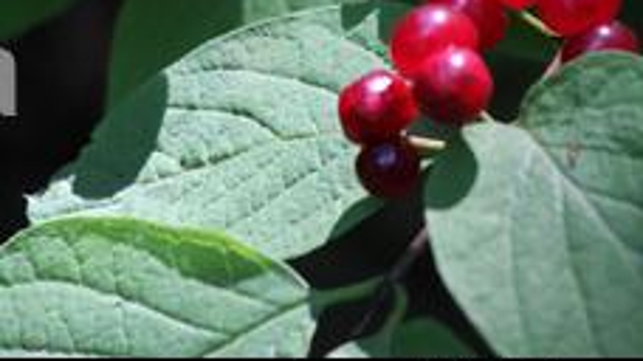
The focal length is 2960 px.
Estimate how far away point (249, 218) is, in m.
0.262
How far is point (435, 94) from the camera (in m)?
0.250
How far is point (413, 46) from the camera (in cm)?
25.3
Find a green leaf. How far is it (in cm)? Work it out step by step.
Pixel: (238, 136)
Endpoints: (35, 221), (382, 63)
Size in the image = √((382 - 35)² + (221 - 63)²) = 381 px
Real size ≈ 3.5 cm
Distance = focal length · real size / size in the image = 2960 · 3.5 / 381 = 27.2 cm
